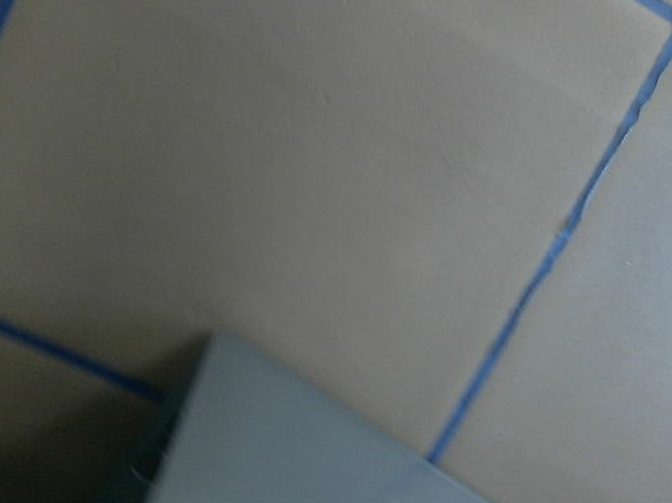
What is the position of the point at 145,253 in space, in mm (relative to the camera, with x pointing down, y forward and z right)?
(1, 409, -130)

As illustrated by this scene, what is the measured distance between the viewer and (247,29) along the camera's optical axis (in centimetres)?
39.5

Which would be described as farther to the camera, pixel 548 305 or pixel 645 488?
pixel 645 488

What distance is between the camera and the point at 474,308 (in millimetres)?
443

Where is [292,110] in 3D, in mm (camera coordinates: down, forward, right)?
(-95, 406, -29)

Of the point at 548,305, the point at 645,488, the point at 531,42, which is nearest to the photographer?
the point at 531,42

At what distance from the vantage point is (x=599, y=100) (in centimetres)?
43.1

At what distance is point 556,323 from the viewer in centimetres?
45.2

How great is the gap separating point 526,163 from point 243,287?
216 millimetres

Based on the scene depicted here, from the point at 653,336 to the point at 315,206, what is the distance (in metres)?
0.272

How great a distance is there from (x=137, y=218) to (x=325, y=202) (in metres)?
0.128

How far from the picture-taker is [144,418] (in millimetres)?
427

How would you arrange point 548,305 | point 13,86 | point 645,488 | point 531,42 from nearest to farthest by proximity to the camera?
point 13,86
point 531,42
point 548,305
point 645,488

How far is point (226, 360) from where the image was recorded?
376 mm

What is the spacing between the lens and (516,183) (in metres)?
0.432

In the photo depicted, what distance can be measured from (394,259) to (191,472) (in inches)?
8.80

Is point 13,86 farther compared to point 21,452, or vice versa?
point 21,452

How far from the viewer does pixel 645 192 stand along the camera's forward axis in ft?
1.458

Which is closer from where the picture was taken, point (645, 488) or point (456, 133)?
point (456, 133)

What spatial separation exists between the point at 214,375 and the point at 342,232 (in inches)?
5.37

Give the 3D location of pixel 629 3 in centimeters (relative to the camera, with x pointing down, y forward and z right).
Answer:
(-16.9, 42.3, 19.9)

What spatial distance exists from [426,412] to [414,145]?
0.195m

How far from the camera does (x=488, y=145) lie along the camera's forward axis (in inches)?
16.77
